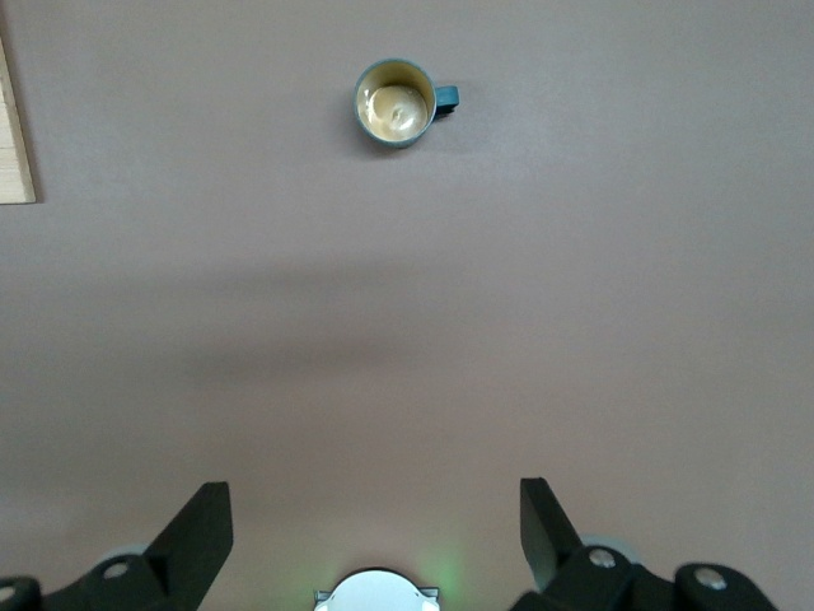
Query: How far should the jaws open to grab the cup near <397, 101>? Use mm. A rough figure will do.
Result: 95 mm
